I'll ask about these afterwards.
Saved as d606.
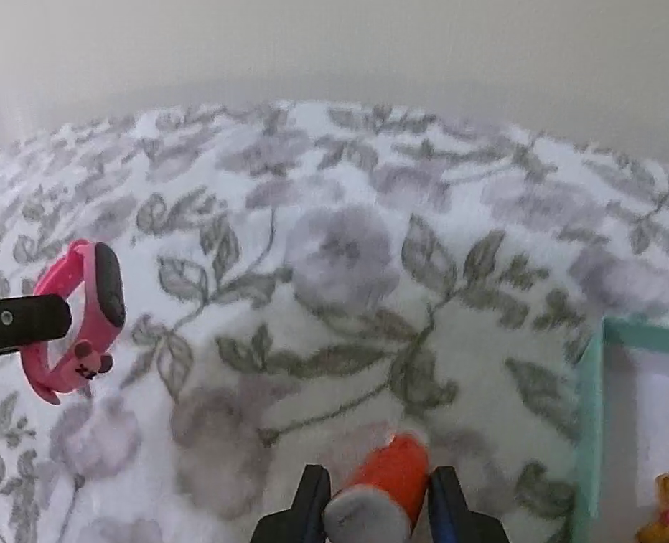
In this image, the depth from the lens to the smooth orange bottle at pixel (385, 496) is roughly 9.2 centimetres.
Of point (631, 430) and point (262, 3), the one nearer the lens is point (631, 430).
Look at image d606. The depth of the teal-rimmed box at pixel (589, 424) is 13.5 centimetres.
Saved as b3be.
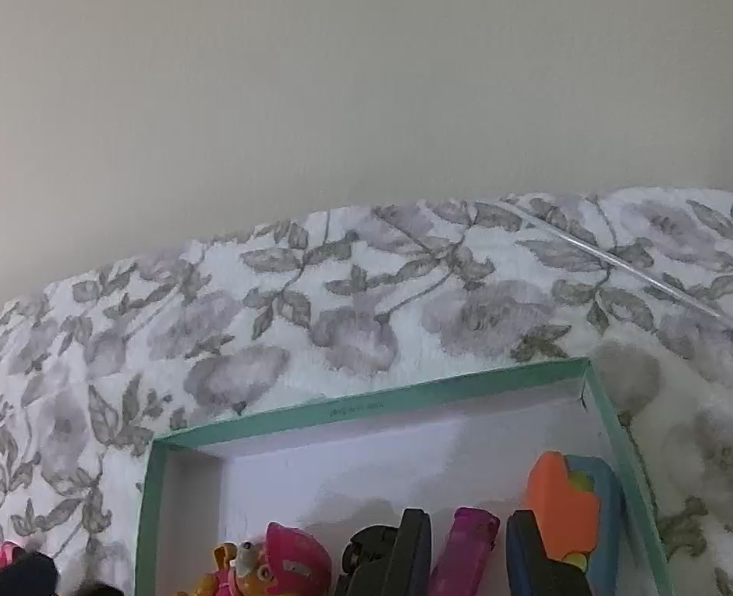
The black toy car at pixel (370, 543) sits 17.0 centimetres from the camera.
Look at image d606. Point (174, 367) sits 20.8 centimetres from the camera.
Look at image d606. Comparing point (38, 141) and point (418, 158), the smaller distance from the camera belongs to point (418, 158).
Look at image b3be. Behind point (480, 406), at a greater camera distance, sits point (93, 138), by 14.8 centimetres.
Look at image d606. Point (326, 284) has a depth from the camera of 22.9 centimetres.
